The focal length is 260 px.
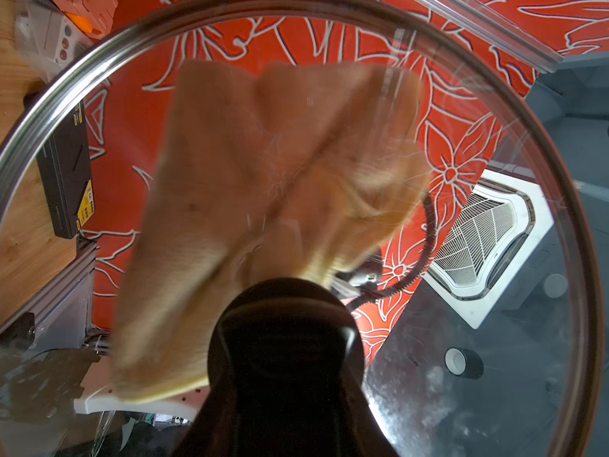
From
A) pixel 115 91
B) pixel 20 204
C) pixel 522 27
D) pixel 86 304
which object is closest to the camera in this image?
pixel 20 204

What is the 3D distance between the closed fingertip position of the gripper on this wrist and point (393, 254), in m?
0.738

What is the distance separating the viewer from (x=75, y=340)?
628 millimetres

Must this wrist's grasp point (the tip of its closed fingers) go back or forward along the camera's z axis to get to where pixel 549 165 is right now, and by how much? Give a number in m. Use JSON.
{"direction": "forward", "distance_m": 0.039}

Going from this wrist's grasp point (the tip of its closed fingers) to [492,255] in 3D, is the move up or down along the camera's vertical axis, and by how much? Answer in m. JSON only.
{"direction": "down", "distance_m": 0.121}

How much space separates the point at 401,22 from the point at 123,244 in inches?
29.19

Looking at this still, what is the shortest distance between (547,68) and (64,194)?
1.044 meters

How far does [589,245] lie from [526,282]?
2.100m

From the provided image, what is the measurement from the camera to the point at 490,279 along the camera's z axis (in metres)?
1.816

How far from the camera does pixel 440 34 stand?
0.384 ft

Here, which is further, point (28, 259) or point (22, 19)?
point (28, 259)

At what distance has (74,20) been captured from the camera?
0.312 m

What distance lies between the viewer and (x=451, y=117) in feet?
2.138

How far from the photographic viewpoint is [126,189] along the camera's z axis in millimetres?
583

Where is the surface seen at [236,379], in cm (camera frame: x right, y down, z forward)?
(-2.1, 4.3, 7.8)

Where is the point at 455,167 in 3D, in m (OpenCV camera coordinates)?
(0.396, -0.152, 0.707)

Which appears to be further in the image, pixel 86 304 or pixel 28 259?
pixel 86 304

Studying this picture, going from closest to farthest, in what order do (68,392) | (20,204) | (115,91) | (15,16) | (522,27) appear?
(15,16) → (20,204) → (68,392) → (115,91) → (522,27)

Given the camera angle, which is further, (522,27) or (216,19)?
(522,27)

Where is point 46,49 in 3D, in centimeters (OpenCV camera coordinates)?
(-33.0, -21.3, 29.5)

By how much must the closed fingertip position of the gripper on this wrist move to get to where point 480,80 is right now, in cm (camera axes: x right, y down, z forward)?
(8.8, -11.2, 2.6)

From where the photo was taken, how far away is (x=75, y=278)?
552mm

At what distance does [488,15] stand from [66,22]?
0.747 metres

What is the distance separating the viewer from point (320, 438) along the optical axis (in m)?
0.078

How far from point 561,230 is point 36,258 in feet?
2.152

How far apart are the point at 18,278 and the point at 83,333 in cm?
36.9

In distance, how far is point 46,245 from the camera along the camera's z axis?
0.425 meters
